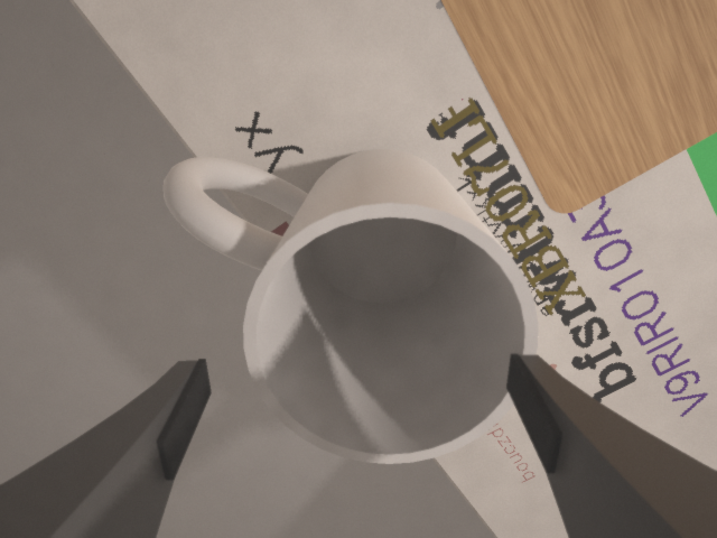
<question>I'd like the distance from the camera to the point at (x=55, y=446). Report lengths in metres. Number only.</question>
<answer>1.198</answer>
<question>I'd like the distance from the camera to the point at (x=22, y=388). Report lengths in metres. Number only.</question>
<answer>1.139</answer>
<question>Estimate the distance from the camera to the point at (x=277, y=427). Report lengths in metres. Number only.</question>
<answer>1.160</answer>
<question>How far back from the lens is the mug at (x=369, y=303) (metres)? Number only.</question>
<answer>0.206</answer>
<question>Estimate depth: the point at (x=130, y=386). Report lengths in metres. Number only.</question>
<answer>1.129</answer>
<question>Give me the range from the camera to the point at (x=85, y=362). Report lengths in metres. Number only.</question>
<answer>1.109</answer>
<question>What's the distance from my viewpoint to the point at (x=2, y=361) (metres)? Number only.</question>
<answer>1.114</answer>
